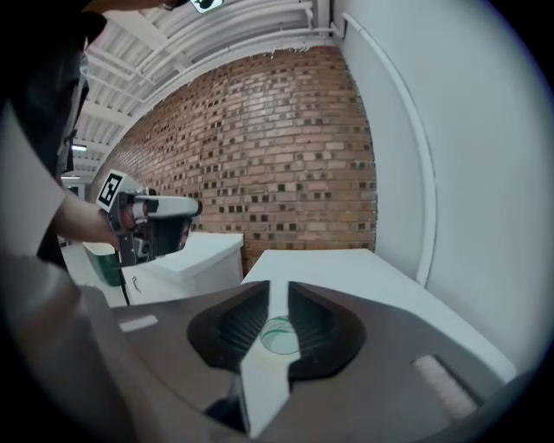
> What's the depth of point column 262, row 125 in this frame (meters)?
0.75 meters
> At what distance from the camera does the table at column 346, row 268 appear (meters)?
0.50 meters
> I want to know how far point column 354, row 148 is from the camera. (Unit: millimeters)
658 millimeters
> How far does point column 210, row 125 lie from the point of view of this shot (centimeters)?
83 centimeters
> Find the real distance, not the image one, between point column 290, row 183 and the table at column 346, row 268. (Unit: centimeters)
54 centimeters
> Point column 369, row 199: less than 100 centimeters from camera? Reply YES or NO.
YES
